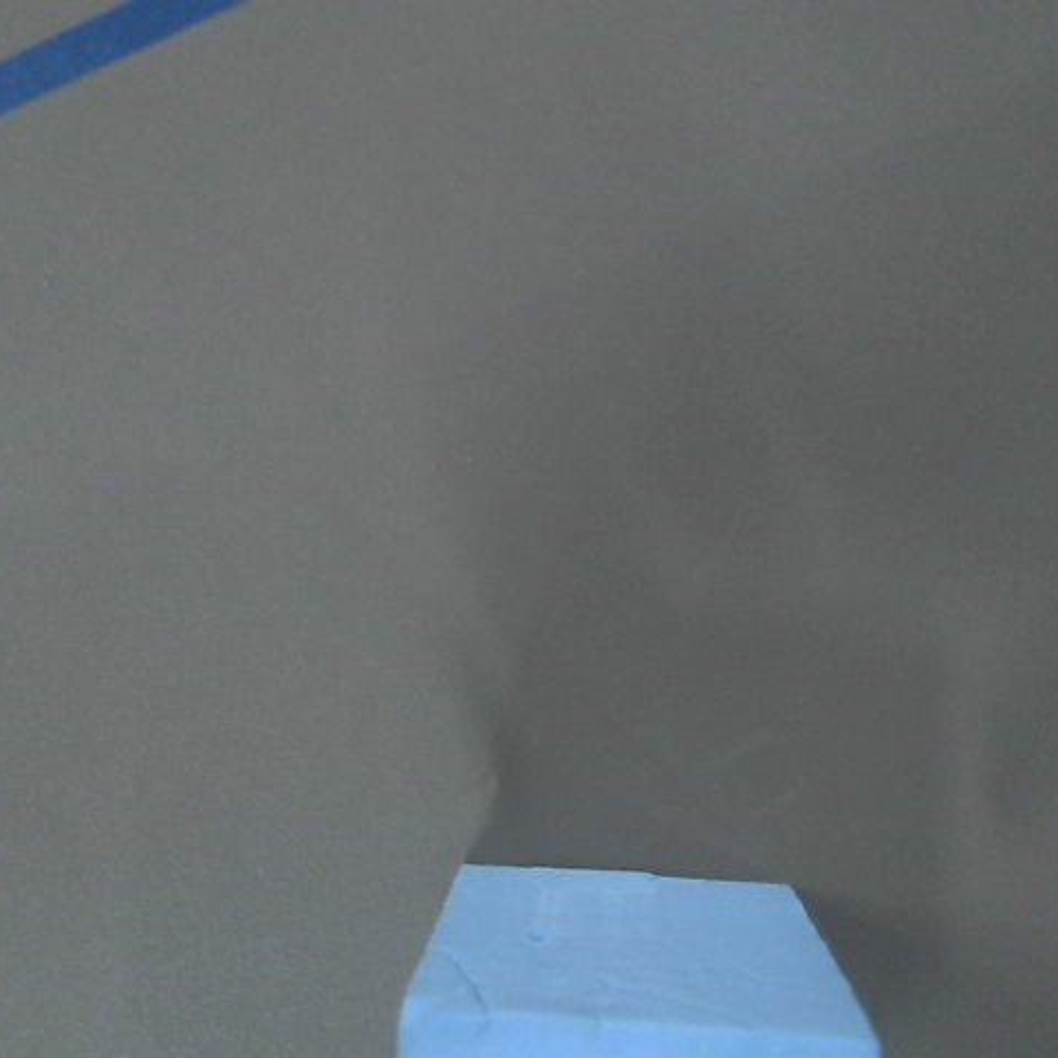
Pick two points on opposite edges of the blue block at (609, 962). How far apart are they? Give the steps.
Physical size ≈ 6.5 cm
Endpoints: (422, 962), (834, 962)
Size in the image = 834 - 422 = 412 px
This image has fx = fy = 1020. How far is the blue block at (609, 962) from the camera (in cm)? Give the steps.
Depth = focal length · physical size / size in the image = 1020 · 6.5 / 412 = 16.1 cm
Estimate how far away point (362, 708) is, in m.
0.196
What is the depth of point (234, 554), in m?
0.197
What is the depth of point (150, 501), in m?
0.198
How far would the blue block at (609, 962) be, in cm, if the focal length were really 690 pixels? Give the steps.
Depth = focal length · physical size / size in the image = 690 · 6.5 / 412 = 10.9 cm
